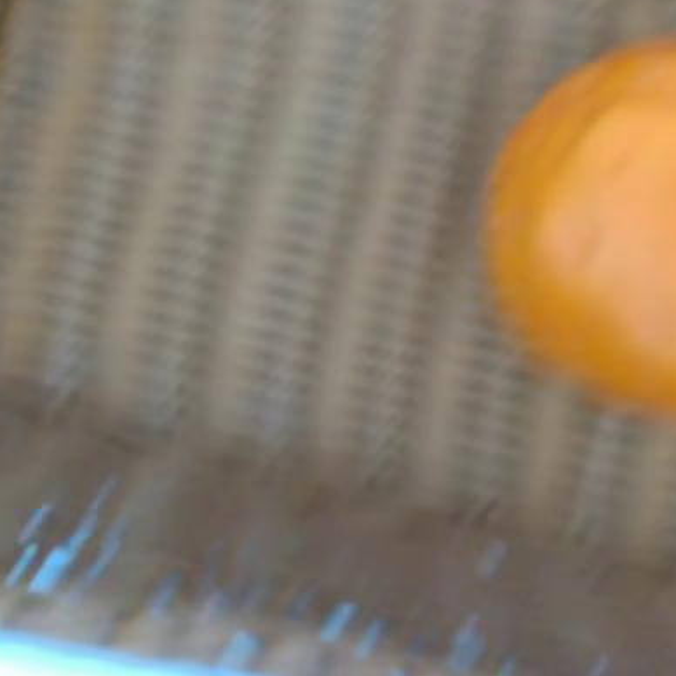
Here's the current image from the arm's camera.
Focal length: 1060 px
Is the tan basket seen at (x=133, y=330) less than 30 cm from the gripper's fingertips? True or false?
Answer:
True
